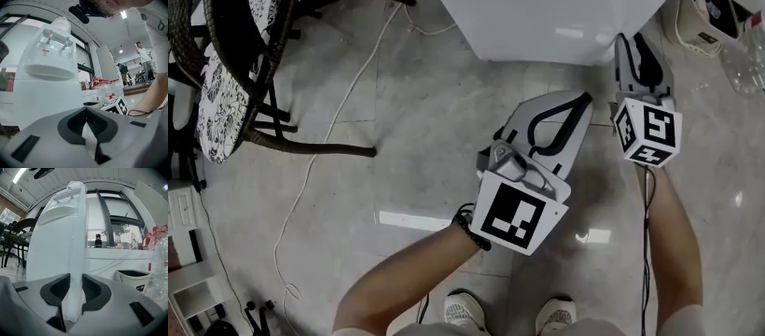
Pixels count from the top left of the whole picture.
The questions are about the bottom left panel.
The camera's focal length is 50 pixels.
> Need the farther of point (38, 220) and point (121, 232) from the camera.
Point (121, 232).
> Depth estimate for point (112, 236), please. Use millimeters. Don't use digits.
Six hundred ninety-one millimetres.
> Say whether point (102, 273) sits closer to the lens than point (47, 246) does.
No.
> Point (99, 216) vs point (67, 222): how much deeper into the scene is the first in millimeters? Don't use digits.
Seven hundred thirty millimetres.
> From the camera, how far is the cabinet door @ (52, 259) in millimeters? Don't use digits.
One hundred twenty-six millimetres.
